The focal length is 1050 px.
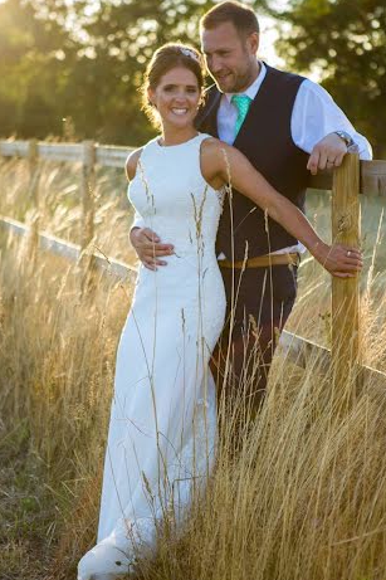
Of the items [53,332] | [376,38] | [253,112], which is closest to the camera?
[253,112]

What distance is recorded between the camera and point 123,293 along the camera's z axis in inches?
215

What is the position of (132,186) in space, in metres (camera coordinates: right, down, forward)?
(-0.24, -0.41, 4.14)

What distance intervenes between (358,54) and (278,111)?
47.3 ft

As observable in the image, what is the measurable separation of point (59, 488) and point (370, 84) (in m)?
13.7

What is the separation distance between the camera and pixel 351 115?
56.2ft

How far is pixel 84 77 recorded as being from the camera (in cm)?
2090

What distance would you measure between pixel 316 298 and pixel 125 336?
1.30 meters

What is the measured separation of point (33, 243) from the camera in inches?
296

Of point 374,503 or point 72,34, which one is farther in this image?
point 72,34

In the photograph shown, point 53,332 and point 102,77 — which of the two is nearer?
point 53,332

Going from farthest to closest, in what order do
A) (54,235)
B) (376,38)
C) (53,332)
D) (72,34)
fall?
1. (72,34)
2. (376,38)
3. (54,235)
4. (53,332)

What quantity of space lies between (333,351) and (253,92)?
1.03 meters

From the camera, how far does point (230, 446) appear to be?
12.1ft

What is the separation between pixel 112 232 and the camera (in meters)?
6.65

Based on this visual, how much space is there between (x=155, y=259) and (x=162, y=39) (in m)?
16.5

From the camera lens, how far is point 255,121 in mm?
3958

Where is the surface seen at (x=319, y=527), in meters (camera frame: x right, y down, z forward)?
(0.39, 0.72, 3.19)

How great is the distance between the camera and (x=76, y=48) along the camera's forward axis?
2115cm

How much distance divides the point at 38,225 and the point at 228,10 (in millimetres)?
3754

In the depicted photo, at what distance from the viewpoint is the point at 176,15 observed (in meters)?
19.7

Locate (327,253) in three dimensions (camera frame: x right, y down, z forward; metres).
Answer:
(0.49, -0.13, 3.80)

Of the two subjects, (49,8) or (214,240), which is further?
(49,8)
